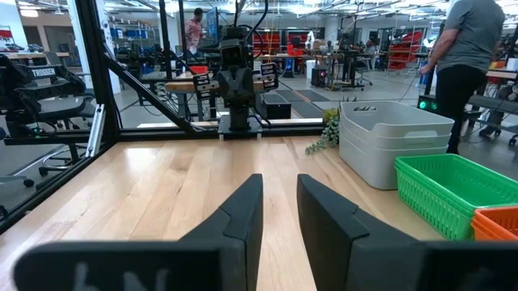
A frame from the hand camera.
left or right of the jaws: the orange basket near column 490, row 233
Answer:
right
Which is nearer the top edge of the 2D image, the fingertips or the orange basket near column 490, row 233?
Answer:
the fingertips
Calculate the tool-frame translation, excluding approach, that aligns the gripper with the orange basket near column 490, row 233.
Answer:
23.6 centimetres to the right, then 12.9 centimetres down
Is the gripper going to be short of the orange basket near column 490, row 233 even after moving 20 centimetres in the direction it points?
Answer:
nope
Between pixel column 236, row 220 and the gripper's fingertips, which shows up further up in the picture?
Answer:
the gripper's fingertips
